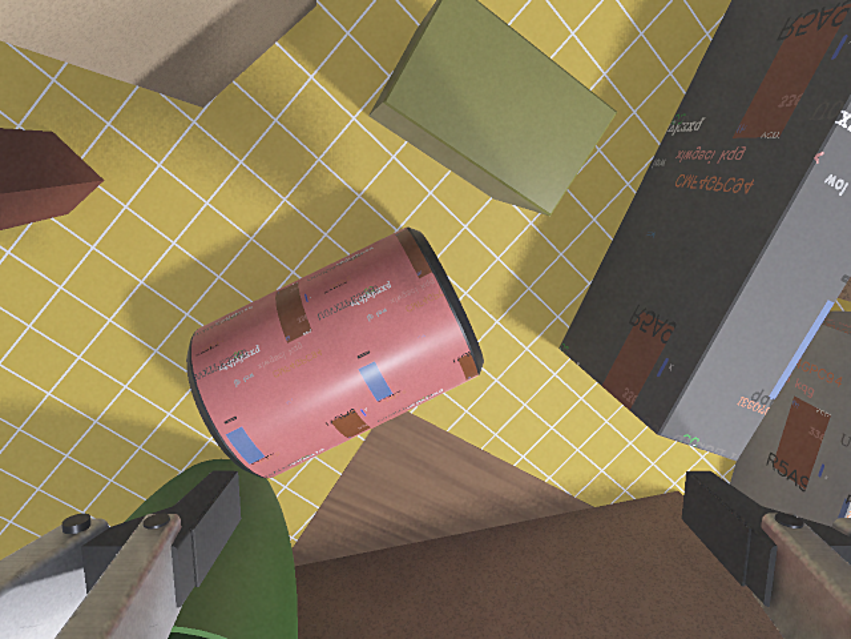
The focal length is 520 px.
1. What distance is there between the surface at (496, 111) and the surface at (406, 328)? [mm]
84
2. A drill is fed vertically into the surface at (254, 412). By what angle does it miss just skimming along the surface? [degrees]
80
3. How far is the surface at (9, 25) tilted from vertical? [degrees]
0
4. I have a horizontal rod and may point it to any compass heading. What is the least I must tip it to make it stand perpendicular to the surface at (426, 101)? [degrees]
90
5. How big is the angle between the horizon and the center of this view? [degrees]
70
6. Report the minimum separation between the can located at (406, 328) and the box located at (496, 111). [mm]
31
